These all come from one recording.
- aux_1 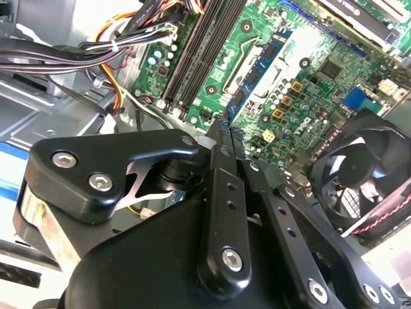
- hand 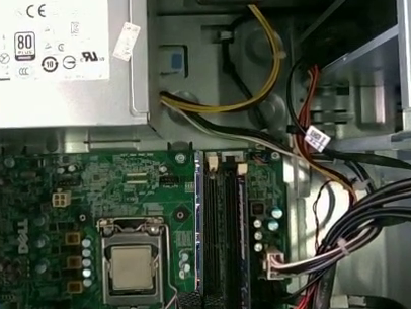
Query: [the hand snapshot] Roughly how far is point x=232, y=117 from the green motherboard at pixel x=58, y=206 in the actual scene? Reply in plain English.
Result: It's about 150 mm.
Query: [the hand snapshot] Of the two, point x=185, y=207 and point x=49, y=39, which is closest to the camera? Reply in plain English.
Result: Point x=49, y=39, by the look of it.
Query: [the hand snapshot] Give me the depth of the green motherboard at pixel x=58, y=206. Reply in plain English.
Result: It's 299 mm away.
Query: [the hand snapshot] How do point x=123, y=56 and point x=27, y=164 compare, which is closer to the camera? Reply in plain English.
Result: Point x=123, y=56, it seems.
